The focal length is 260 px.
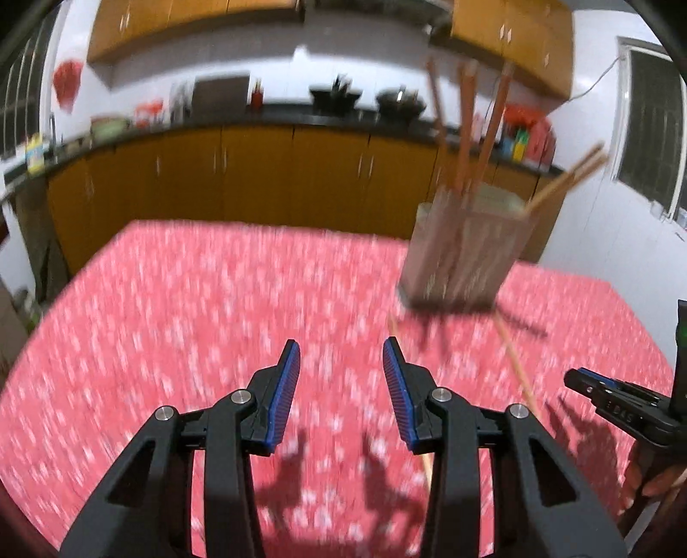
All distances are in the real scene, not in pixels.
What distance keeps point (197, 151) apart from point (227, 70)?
77.8 cm

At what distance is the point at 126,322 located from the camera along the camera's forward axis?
21.8 cm

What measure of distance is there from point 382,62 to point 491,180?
107.7 centimetres

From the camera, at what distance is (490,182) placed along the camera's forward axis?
4.407 feet

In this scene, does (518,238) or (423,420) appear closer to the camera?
(423,420)

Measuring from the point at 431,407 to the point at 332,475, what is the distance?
12.9 cm

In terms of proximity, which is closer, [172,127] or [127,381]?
[127,381]

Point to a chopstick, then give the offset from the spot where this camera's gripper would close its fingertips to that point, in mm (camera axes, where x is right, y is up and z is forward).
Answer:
(518, 369), offset (199, -68, 109)

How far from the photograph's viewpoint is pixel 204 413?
71mm

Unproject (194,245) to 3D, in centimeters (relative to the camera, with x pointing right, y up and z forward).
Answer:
(-22.3, 5.0, 35.3)

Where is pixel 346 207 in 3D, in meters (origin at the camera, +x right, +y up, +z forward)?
(0.021, 0.385, 1.410)

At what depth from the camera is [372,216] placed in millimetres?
1453

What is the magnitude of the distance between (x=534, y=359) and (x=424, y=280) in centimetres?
18.0

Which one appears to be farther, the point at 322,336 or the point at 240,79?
the point at 240,79

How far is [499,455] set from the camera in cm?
5.8

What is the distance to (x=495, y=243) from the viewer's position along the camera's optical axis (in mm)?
243

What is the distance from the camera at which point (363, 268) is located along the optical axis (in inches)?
14.11

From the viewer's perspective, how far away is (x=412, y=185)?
1.35 m
